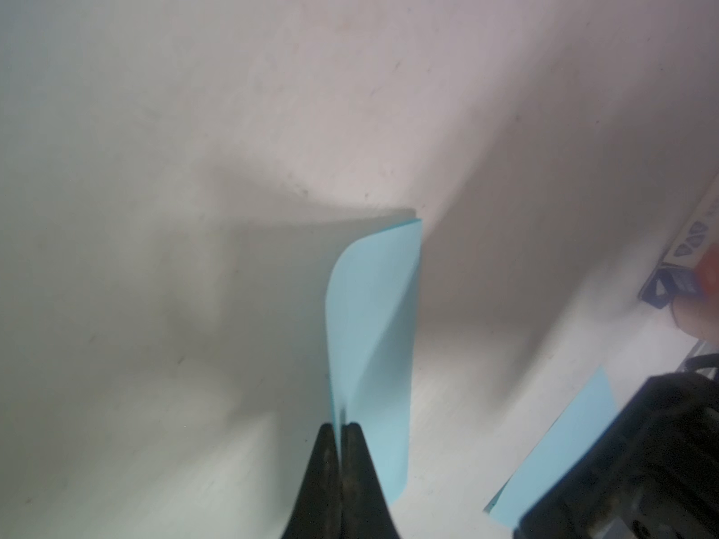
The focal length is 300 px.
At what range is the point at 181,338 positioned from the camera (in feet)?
0.253

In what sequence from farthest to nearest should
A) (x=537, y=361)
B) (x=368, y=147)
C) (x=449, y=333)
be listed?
(x=537, y=361) > (x=449, y=333) > (x=368, y=147)

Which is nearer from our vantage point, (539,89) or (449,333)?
(539,89)

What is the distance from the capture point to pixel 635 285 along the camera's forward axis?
19.6 centimetres

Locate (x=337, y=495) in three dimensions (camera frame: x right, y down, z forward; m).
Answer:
(-0.005, 0.049, 0.070)

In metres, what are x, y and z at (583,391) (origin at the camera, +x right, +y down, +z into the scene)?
(0.150, 0.077, 0.213)

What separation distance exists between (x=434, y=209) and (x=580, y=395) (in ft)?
0.634

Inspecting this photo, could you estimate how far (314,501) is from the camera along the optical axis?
66 mm

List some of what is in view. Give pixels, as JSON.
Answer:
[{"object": "sheet", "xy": [373, 326]}]

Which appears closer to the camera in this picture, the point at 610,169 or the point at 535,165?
the point at 535,165

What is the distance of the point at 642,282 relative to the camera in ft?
0.652

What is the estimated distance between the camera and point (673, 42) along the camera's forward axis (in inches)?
5.19

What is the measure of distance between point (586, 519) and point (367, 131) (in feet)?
0.422

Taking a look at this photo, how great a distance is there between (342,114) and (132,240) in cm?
5.7

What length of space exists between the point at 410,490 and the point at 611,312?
6.08 inches

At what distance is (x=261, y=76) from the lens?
0.066 meters

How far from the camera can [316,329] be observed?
0.096 meters

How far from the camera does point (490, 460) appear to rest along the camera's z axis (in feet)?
0.604
